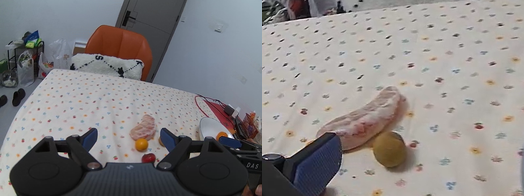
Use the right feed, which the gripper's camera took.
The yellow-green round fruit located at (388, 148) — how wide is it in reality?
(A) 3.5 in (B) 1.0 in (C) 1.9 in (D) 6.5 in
(B)
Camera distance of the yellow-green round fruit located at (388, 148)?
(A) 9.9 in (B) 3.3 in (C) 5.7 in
(A)
